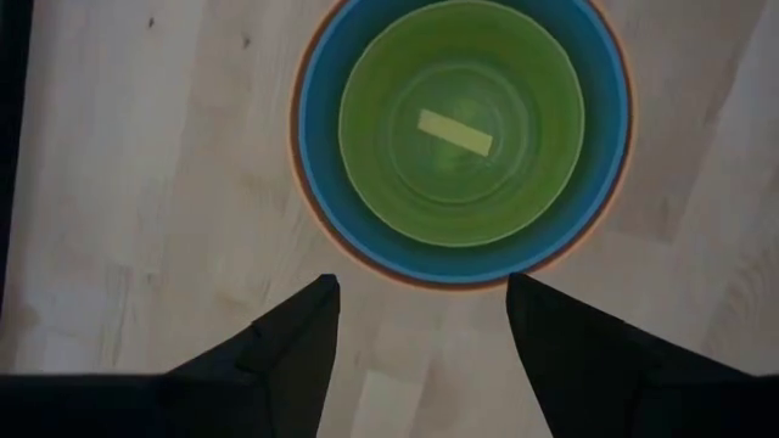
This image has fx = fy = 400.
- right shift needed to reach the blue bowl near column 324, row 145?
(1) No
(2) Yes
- 1
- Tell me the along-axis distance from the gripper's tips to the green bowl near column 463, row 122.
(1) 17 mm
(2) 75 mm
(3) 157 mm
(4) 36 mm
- 3
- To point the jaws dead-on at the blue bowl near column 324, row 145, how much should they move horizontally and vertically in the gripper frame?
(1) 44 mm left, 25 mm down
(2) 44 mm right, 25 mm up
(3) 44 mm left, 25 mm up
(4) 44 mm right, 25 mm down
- 3
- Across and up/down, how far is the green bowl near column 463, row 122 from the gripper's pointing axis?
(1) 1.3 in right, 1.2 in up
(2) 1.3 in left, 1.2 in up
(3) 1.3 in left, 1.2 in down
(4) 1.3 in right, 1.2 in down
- 1
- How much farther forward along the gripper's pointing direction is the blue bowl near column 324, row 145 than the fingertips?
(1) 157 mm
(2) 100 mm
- 2
